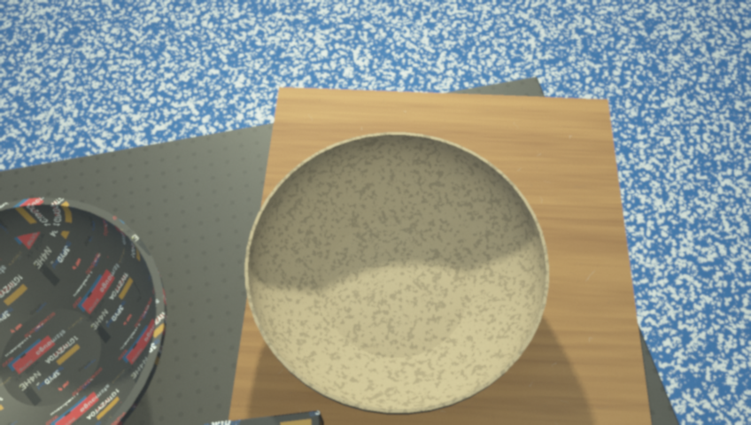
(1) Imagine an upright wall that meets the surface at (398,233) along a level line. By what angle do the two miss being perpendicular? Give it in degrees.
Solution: 0
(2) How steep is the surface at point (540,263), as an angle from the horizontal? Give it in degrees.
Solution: 82
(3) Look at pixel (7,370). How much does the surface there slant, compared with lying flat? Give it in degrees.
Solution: 0
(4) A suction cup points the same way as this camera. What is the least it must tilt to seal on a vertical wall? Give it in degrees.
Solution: 62
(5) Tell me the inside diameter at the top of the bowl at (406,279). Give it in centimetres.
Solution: 18.9
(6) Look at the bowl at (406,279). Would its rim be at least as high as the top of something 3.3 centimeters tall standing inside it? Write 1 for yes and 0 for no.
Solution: 1
